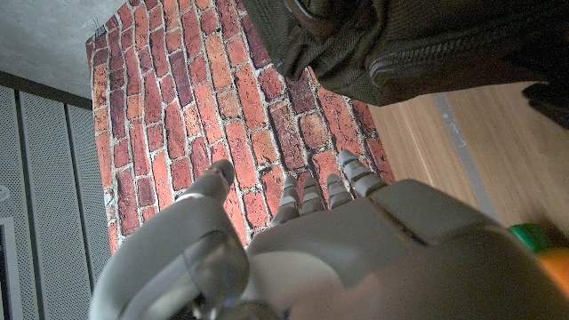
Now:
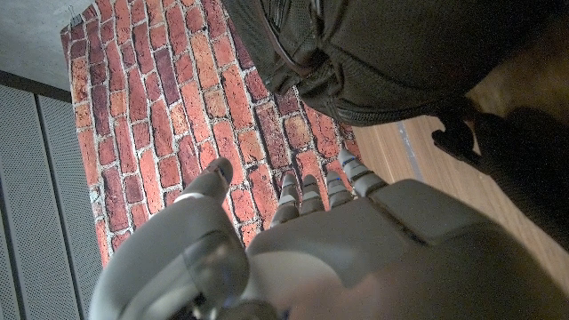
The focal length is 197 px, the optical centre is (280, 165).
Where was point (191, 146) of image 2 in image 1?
[204, 147]
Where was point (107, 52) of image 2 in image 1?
[126, 58]
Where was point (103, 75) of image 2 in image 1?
[122, 80]
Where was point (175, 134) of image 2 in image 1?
[188, 136]
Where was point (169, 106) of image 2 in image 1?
[182, 108]
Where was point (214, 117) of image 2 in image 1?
[227, 118]
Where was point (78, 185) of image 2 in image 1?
[96, 189]
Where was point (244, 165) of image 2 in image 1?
[257, 167]
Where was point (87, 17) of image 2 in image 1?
[110, 27]
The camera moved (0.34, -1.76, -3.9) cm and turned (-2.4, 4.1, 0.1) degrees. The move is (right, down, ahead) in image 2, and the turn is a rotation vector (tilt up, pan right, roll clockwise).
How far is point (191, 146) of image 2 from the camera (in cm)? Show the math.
Same point in image 1: (204, 147)
Lens distortion: small
With the camera's turn undone = (204, 147) rotated by (2.4, -4.1, -0.1) degrees = (187, 138)
Shift in y = 138 - 146 = -8 px, too small to triangulate
Depth by eye ≈ 61.2 cm
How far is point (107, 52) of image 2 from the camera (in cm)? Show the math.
Same point in image 1: (126, 58)
Lens distortion: small, but non-square pixels can throw off triangulation
Depth by eye ≈ 73.2 cm
